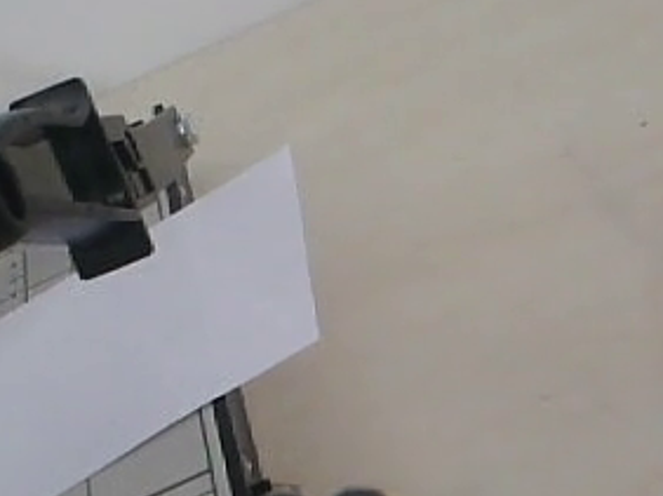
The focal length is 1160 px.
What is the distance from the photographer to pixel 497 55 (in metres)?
0.516

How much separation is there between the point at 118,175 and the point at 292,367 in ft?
0.483

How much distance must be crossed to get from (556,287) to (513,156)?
0.263 ft

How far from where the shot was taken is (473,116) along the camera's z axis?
19.21 inches

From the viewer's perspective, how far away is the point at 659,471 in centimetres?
32.6

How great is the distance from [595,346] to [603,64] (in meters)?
0.157

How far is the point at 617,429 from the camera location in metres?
0.342

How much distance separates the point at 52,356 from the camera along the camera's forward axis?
40.8 cm

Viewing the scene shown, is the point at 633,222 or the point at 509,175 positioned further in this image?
the point at 509,175

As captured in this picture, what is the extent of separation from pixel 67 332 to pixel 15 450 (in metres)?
0.053

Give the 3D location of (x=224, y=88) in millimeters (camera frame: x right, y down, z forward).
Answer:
(-54, -81, 588)

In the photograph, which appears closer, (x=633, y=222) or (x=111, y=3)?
(x=633, y=222)

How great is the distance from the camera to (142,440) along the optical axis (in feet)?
1.176

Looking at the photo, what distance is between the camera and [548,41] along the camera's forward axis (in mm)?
509

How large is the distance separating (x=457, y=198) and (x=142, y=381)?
14.6 cm

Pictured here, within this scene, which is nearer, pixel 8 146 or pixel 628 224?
pixel 8 146

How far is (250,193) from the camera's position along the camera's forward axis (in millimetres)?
453

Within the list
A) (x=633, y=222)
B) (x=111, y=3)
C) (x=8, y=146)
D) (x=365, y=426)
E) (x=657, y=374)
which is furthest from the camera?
(x=111, y=3)

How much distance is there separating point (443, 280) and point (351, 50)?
0.188m

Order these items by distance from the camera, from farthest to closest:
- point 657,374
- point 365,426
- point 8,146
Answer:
point 365,426
point 657,374
point 8,146

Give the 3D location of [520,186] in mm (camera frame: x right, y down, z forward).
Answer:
(72, -23, 441)

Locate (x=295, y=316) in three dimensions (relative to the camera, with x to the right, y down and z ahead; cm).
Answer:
(-1.2, 2.3, 38.7)

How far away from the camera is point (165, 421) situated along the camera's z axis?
361 mm
